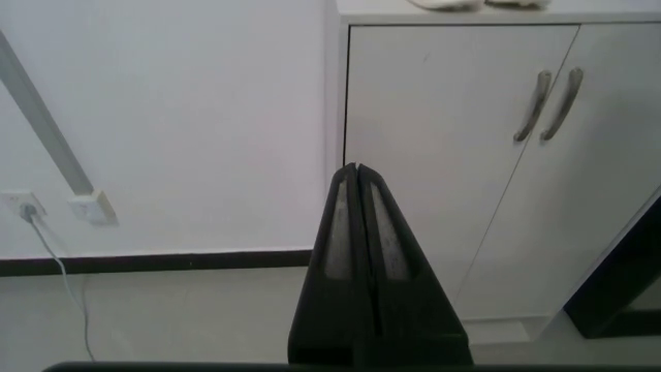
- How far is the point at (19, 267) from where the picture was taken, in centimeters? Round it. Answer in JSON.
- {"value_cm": 81}
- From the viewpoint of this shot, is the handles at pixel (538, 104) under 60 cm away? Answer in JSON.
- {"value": true}
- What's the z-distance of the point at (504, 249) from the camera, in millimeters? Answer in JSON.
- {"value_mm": 531}
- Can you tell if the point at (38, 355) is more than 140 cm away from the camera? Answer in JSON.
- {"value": false}
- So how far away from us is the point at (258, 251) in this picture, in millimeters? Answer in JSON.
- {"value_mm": 845}
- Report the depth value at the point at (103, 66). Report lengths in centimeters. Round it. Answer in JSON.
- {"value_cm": 54}
